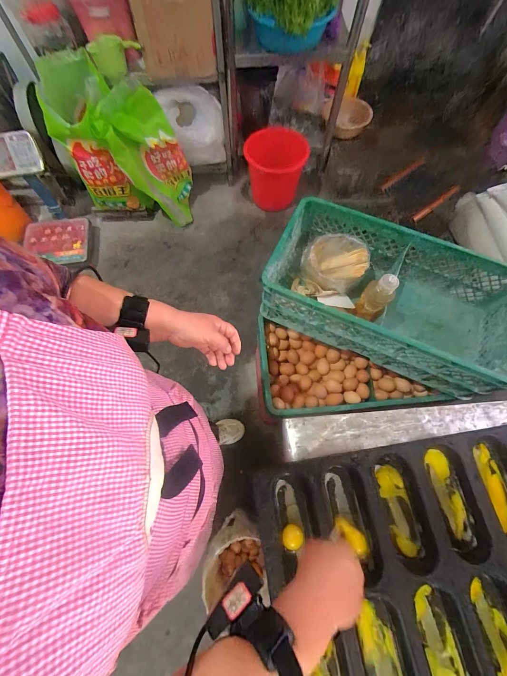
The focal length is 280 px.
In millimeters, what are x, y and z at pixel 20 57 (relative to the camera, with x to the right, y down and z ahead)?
(-1019, -1225, 1222)

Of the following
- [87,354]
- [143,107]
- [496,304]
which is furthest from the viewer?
[143,107]

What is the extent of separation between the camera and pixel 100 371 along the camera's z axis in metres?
0.257

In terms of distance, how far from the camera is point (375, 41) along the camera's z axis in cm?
161.4

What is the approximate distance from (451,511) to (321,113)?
1.885 m

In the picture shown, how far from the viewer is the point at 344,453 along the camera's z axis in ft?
1.803

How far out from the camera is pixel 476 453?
1.809ft

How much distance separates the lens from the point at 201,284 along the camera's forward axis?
1.563 metres

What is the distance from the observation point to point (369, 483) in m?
0.499

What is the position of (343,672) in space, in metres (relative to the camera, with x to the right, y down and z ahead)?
(0.138, 0.513, 0.428)

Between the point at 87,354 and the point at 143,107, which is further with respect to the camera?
the point at 143,107

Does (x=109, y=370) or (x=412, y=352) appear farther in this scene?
(x=412, y=352)

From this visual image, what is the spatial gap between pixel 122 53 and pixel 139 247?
31.34 inches

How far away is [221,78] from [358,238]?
1.035m

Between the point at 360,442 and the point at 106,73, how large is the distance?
1785 millimetres

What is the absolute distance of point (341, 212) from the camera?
0.809m

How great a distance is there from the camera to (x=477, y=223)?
1.577m

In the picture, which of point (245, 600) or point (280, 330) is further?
point (280, 330)

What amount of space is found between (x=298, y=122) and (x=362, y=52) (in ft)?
2.048

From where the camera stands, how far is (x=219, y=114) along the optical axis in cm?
139.3

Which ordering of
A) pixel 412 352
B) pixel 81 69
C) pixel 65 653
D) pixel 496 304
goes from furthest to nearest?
pixel 81 69 > pixel 496 304 > pixel 412 352 > pixel 65 653

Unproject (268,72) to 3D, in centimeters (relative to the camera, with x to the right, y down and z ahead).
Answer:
(7.1, -126.1, 132.9)

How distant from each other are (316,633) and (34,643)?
260mm
